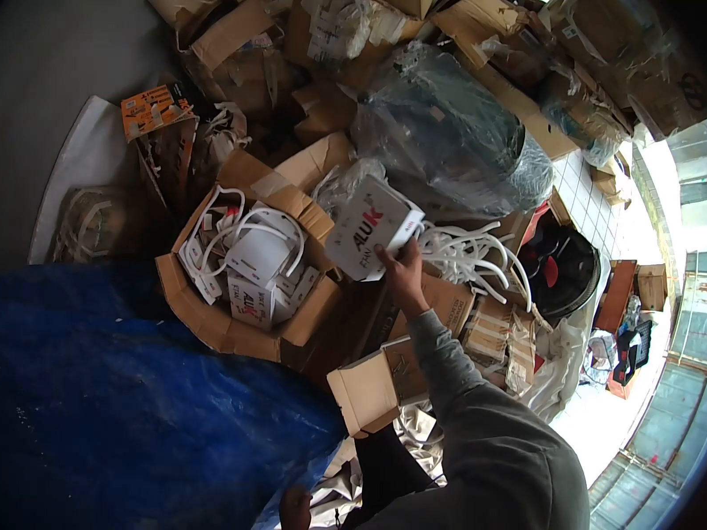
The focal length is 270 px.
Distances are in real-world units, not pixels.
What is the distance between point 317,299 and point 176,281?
1.269ft

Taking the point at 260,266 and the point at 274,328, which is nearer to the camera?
the point at 260,266

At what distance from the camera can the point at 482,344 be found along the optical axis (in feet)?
1.956

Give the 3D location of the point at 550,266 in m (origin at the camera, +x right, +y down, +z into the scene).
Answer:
(0.801, 0.009, 0.885)

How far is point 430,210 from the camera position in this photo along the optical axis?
3.711 feet

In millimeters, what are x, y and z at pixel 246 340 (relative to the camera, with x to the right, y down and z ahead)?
(-271, 195, 639)

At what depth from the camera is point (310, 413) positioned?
0.743 meters

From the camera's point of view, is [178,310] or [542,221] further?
[542,221]

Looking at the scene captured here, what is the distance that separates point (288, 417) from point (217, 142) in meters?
0.807

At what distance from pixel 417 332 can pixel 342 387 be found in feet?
0.769

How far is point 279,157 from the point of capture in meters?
0.930

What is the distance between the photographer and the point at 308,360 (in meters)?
0.890

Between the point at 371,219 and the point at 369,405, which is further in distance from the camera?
the point at 369,405

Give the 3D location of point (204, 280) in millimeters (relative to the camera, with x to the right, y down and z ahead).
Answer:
(-416, 45, 681)

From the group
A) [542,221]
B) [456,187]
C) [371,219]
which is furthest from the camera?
[542,221]

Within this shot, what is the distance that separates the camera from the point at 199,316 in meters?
0.617

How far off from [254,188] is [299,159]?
0.164 metres

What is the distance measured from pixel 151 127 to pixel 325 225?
52.0 cm

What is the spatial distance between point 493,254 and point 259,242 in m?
0.646

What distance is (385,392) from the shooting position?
0.632 m

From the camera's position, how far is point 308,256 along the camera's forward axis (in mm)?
802

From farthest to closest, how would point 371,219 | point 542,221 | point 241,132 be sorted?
point 542,221 > point 241,132 > point 371,219

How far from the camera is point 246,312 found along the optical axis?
2.407 feet
